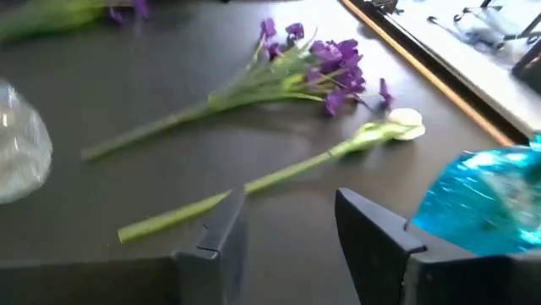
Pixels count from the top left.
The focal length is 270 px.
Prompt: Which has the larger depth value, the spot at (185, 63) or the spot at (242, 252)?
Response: the spot at (185, 63)

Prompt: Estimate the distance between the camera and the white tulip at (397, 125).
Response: about 314 millimetres

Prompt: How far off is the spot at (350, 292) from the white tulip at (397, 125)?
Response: about 192 millimetres

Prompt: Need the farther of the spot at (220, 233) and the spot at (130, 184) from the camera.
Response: the spot at (130, 184)

